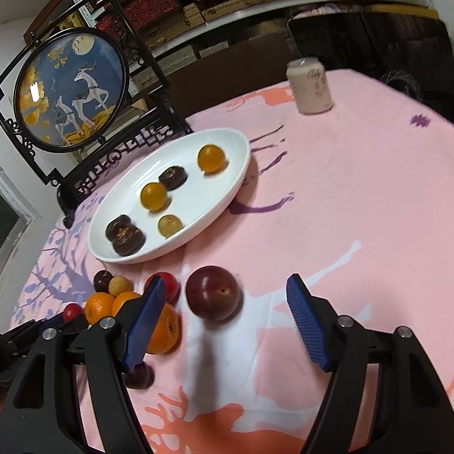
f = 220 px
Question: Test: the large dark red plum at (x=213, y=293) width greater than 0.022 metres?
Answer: yes

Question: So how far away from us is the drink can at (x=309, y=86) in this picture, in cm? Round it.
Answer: Roughly 28 centimetres.

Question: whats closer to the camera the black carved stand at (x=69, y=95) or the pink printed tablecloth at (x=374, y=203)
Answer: The closer one is the pink printed tablecloth.

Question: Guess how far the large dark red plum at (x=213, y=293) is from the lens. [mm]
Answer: 141 millimetres, roughly.

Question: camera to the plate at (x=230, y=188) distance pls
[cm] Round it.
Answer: 20 centimetres, roughly.

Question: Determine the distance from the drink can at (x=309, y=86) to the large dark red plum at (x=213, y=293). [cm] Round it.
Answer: Around 32 centimetres, point to point.

